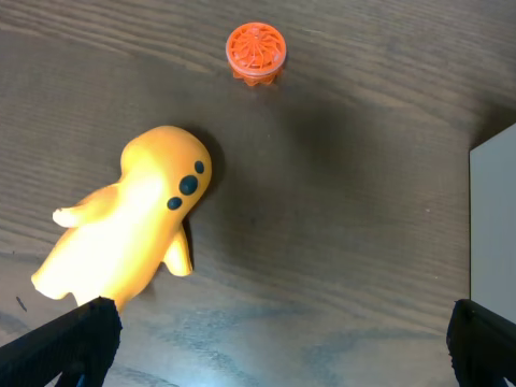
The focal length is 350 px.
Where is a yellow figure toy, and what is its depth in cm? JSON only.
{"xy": [124, 237], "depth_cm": 21.8}
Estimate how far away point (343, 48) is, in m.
0.332
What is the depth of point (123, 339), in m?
0.257
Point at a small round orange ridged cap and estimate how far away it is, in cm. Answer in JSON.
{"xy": [256, 43], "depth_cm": 29.8}
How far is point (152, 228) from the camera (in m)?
0.227
